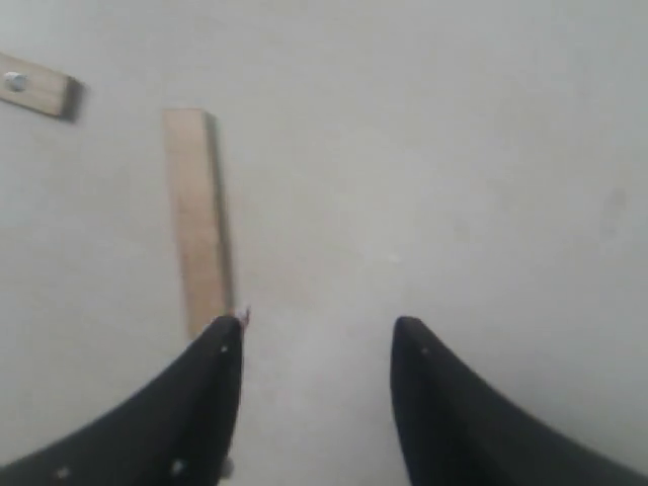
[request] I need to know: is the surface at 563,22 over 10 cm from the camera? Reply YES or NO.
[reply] YES
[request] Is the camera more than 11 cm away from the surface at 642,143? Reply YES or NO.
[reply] YES
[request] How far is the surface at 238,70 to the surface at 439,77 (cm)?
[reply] 9.1 cm
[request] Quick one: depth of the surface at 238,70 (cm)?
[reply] 21.6 cm
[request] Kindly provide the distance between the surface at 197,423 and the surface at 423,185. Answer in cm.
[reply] 17.3 cm
